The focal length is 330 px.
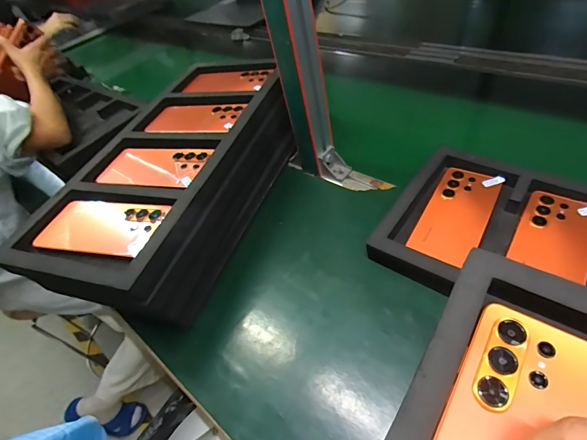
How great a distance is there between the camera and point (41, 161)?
73.5 cm

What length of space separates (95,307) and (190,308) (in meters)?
0.61

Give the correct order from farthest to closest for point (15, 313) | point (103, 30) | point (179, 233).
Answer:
1. point (103, 30)
2. point (15, 313)
3. point (179, 233)

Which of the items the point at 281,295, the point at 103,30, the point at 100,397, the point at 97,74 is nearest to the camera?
the point at 281,295

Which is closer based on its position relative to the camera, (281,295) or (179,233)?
(179,233)

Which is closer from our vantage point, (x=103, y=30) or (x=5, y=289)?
(x=5, y=289)

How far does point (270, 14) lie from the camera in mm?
399

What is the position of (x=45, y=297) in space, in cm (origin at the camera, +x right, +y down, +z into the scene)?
(-57.6, 17.9, 81.1)

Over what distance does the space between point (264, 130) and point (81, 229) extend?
286 mm

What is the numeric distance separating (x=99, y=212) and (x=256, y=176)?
217 mm

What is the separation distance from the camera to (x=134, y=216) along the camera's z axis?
420 mm

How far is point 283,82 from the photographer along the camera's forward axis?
18.21 inches

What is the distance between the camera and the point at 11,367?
1.27m

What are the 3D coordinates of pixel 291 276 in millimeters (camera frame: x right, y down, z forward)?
(-3, 76, 445)

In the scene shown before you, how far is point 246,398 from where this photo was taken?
35.9cm

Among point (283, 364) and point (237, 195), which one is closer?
point (283, 364)

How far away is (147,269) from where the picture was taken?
34.7 centimetres

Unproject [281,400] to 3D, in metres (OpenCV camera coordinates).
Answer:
(-0.012, 0.190, 0.351)

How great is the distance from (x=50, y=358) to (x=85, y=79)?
1020mm

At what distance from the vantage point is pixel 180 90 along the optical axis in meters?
0.63

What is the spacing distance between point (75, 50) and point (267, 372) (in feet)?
4.80

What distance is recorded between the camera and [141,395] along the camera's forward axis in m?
1.10

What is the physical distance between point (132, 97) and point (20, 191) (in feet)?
1.35
